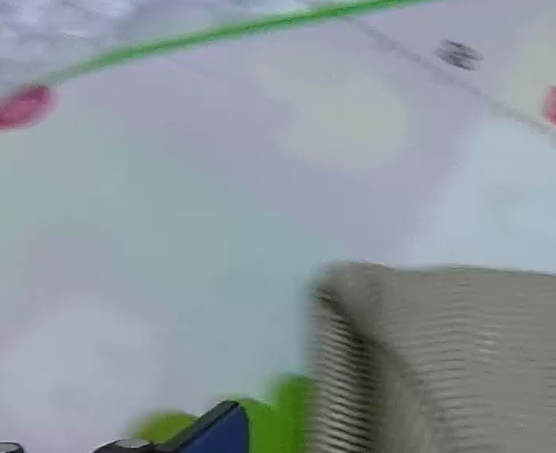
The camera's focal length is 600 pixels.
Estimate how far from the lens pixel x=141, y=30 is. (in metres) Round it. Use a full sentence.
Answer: The z-distance from the camera to pixel x=141, y=30 is 0.38 m.
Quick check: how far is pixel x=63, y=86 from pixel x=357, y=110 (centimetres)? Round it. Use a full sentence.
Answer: The distance from pixel x=63, y=86 to pixel x=357, y=110 is 18 cm.
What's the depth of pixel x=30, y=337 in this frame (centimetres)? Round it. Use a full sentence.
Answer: In camera coordinates, pixel x=30, y=337 has a depth of 23 cm.
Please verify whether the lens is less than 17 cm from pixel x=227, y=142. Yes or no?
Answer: No
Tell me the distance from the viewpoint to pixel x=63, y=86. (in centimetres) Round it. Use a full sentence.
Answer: The camera sees pixel x=63, y=86 at a depth of 33 cm.
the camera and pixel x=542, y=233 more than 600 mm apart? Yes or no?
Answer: No
